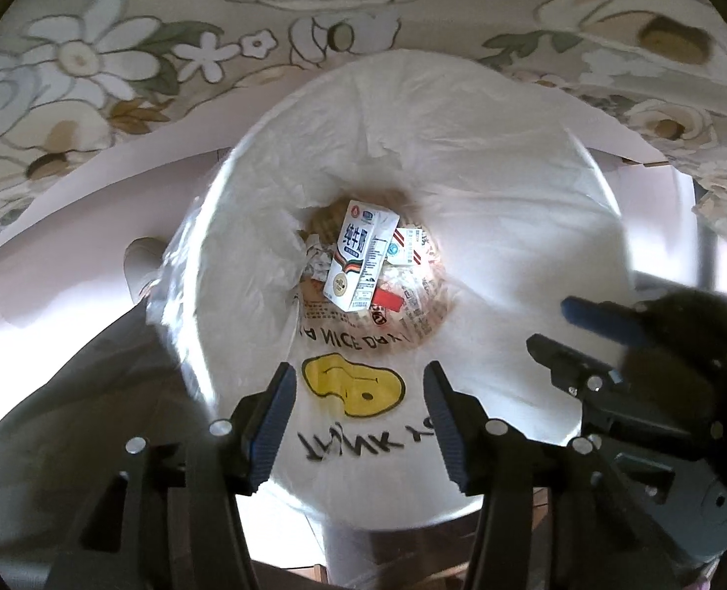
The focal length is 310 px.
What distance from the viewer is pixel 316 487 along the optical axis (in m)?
0.14

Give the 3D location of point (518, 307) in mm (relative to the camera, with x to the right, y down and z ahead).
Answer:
(140, 11, 250)

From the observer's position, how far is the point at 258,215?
13.9 centimetres

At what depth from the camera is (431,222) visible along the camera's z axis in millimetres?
362

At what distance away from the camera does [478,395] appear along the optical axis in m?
0.24

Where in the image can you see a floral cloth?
(111,66)

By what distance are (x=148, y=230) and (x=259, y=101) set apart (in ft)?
1.09

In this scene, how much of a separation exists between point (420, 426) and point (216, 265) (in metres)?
0.20

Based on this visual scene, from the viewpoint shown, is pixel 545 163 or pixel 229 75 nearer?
pixel 229 75

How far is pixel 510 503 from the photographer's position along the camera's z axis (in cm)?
5.0

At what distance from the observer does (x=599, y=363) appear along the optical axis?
0.10m

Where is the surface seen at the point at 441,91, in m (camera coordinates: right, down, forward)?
(0.038, -0.099, 0.119)

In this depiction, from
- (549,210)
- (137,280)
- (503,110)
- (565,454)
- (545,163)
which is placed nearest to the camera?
(565,454)

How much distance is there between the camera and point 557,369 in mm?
116

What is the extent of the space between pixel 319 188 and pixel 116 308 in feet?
1.23

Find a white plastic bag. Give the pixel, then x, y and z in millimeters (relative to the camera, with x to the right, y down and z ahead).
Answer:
(498,224), at (121, -63, 248)

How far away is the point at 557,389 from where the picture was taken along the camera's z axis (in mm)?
185

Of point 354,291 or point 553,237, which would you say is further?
point 354,291

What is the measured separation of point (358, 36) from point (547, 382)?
24.7 cm
